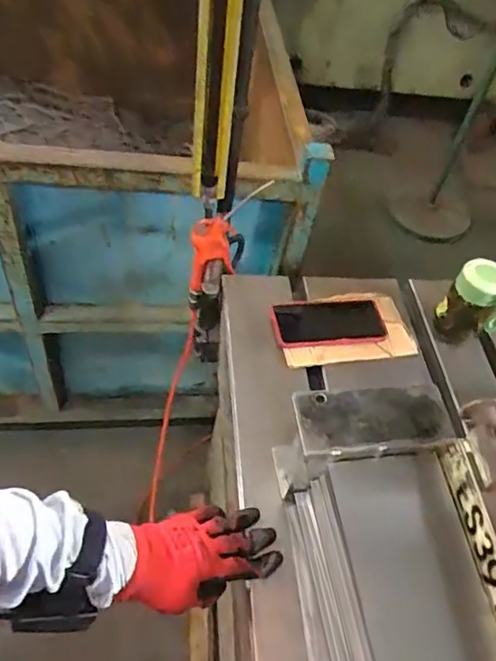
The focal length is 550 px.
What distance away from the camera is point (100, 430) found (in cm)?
174.4

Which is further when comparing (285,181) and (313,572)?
(285,181)

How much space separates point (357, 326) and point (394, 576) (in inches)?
14.33

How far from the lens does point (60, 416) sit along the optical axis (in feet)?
5.495

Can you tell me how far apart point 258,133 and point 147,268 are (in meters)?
0.472

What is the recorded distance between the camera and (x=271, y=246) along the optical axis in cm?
120.3

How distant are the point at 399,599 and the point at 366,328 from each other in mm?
381

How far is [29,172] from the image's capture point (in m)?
0.958

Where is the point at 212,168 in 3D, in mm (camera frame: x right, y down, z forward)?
(-51, -236, 801)

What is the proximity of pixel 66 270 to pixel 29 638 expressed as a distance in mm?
829

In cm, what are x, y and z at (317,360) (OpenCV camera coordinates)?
(9.8, 4.2, 78.3)

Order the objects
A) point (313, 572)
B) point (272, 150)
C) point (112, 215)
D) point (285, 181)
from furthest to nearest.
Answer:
point (272, 150) > point (112, 215) > point (285, 181) > point (313, 572)

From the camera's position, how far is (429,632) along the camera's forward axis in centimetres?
52.7

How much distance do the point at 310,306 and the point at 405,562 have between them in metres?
0.393

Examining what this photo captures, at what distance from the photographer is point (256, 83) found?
1208 millimetres

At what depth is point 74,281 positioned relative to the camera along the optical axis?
1.255 meters

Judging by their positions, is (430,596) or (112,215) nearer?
(430,596)

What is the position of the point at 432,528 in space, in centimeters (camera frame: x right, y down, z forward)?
(18.4, 19.7, 55.1)

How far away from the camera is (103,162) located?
0.973 metres

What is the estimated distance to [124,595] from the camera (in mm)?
498

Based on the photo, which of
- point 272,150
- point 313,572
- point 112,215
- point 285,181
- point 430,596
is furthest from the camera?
point 272,150

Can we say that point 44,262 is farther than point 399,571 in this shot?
Yes

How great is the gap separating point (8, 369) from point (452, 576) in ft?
4.194
